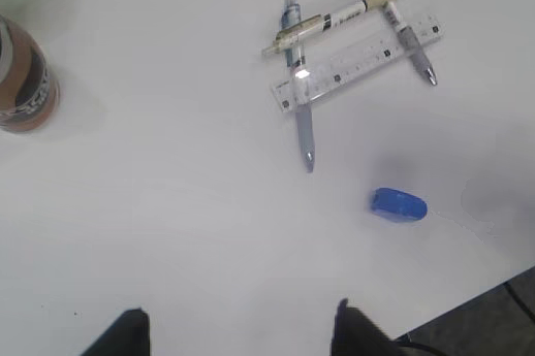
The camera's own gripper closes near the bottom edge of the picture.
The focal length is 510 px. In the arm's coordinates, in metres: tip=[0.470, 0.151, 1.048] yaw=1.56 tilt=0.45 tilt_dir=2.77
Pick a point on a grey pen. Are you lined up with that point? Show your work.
Grey pen: pixel (291, 8)
Spot straight below the gripper: (176, 268)
Offset right in the image ≈ 0.091 m
Offset up in the image ≈ 0.213 m
Image right, in the arm's axes = (cos(yaw), sin(yaw)) = (cos(1.56), sin(1.56)) = (0.011, 1.000)
Image up, in the arm's axes = (-sin(yaw), cos(yaw)) = (-1.000, 0.011)
Move = offset right × image right + offset up × image up = 0.091 × (0.011, 1.000) + 0.213 × (-1.000, 0.011) = (-0.212, 0.093) m
Goal = tip + move = (0.470, 0.151) + (-0.212, 0.093) = (0.258, 0.244) m
Length of the move = √((-0.212)² + 0.093²) = 0.232 m
Lined up (within 0.02 m)? 0.232 ≥ 0.02, so no
